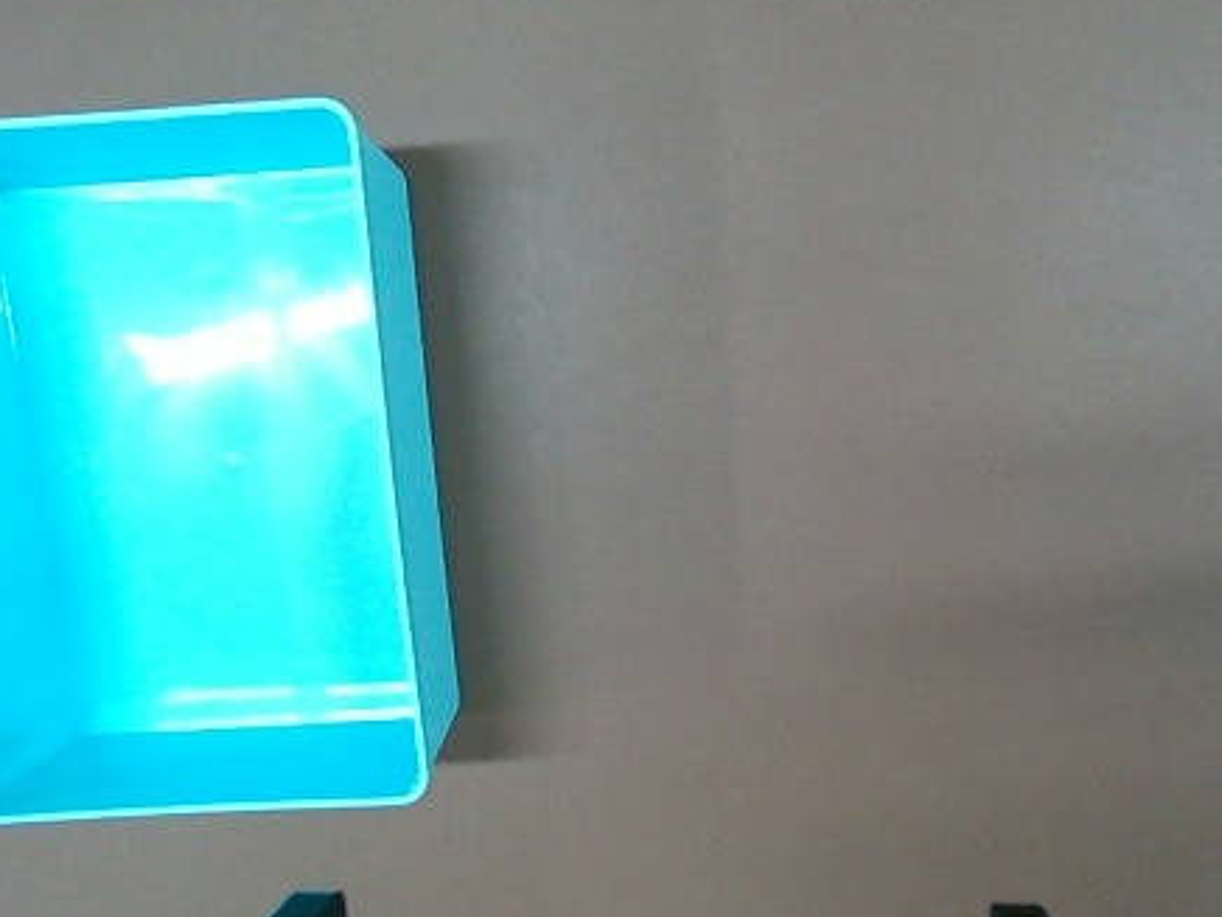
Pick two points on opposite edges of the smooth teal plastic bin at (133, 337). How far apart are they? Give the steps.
Real span ≈ 32.2 cm
Edge pixels: (106, 113), (177, 811)
Apparent span = sqrt((177 - 106)^2 + (811 - 113)^2) = 702 px
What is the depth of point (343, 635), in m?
0.606
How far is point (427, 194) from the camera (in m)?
0.563
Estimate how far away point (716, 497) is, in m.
0.592
